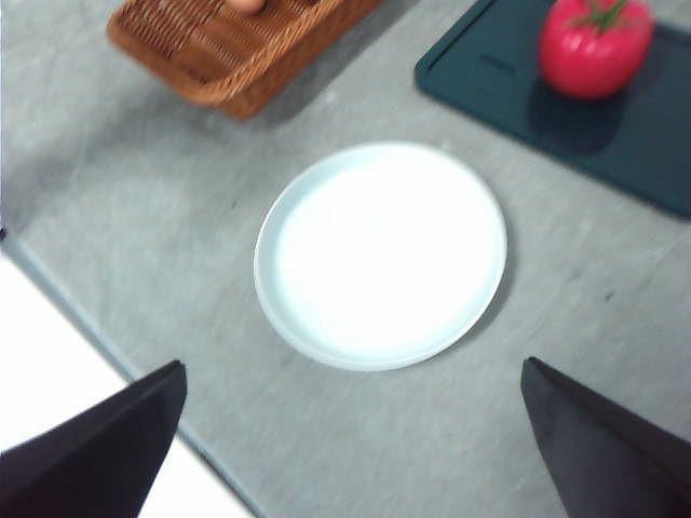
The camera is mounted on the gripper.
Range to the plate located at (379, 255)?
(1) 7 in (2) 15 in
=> 2
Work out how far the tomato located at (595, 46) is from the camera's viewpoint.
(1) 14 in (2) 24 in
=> 1
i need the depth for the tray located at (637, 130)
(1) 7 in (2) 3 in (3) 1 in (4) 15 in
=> 4
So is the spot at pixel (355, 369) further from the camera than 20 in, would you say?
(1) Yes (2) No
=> 2
